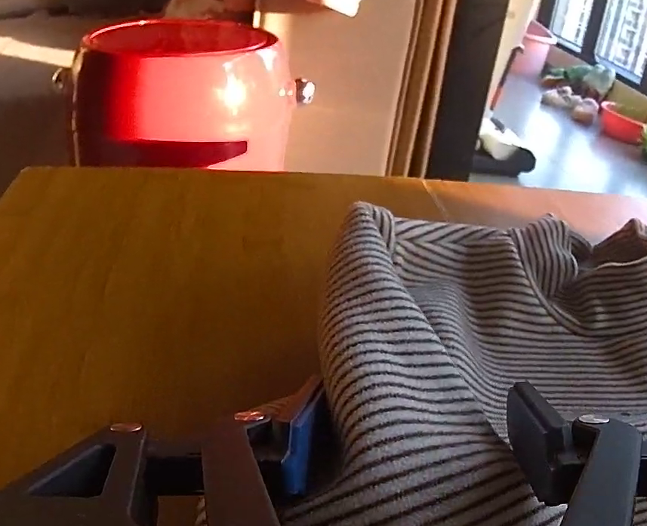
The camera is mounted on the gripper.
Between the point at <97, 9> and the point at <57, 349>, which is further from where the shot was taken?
The point at <97, 9> is the more distant one.
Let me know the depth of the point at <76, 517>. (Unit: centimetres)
About 7cm from the camera.
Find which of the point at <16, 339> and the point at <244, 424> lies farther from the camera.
Farther: the point at <16, 339>
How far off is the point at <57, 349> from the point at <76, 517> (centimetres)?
They're about 16cm apart.
